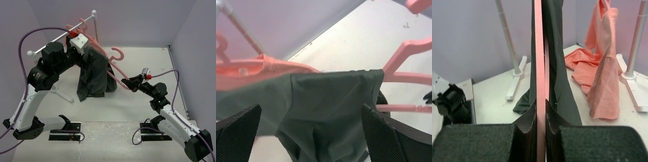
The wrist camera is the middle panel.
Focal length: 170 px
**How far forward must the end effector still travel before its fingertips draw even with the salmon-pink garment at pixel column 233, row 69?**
Approximately 23.7cm.

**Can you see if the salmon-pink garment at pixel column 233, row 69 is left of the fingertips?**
Yep

